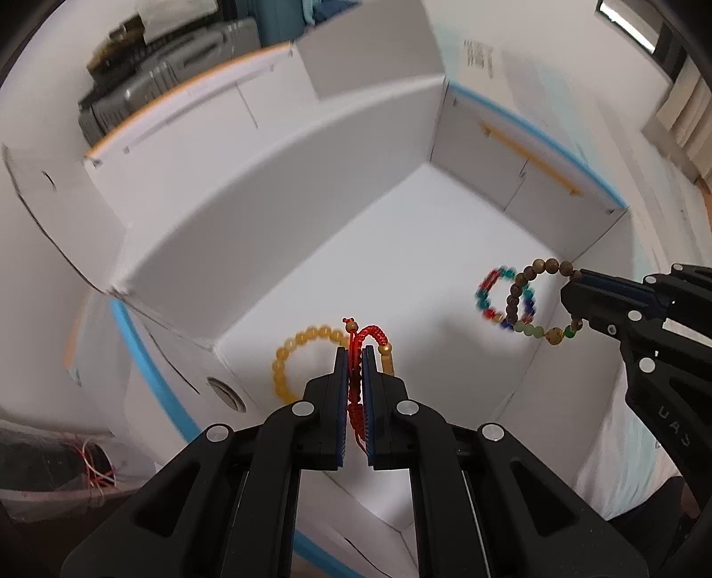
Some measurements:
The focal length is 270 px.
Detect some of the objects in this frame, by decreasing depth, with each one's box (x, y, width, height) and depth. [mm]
1. colorful bead bracelet: [475, 266, 61, 64], 230 mm
2. colorful bead bracelet: [271, 325, 79, 79], 212 mm
3. white cardboard box: [4, 0, 646, 535], 198 mm

